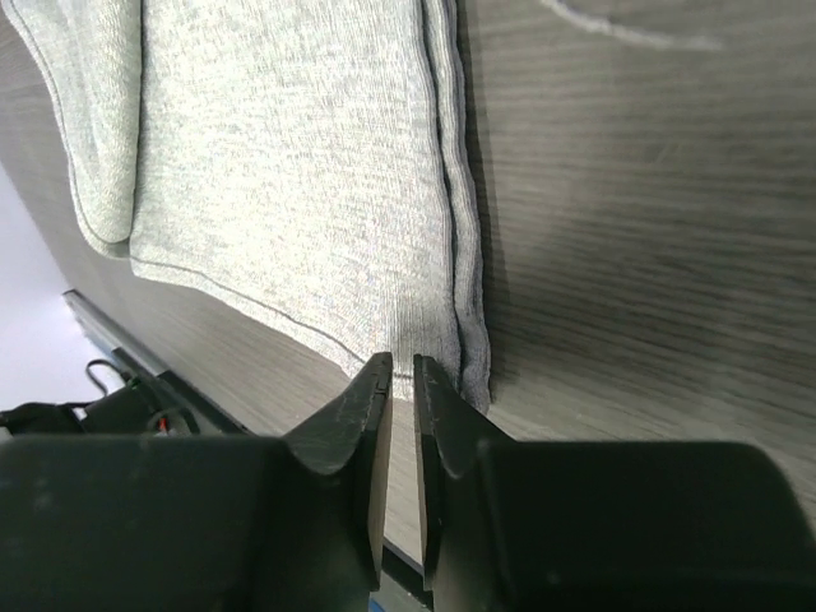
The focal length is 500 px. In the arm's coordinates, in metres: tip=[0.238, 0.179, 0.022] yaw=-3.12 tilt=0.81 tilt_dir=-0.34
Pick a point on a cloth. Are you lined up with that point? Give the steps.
Cloth: at (264, 149)
Where the gripper would land if lowered straight down: (414, 356)
Error right in the picture ≈ -0.071 m
Error up in the picture ≈ 0.047 m
Picture right, in the arm's axes = (cos(yaw), sin(yaw)) = (cos(-3.12), sin(-3.12)) = (-1.000, -0.022)
Picture up, in the arm's axes = (-sin(yaw), cos(yaw)) = (0.022, -1.000)
Move = error right × picture right + error up × picture up = -0.071 × (-1.000, -0.022) + 0.047 × (0.022, -1.000) = (0.072, -0.045) m
Goal = tip + move = (0.238, 0.179) + (0.072, -0.045) = (0.310, 0.134) m
Length of the move = √(0.072² + (-0.045)²) = 0.085 m
Lined up (within 0.02 m)? 0.085 ≥ 0.02, so no
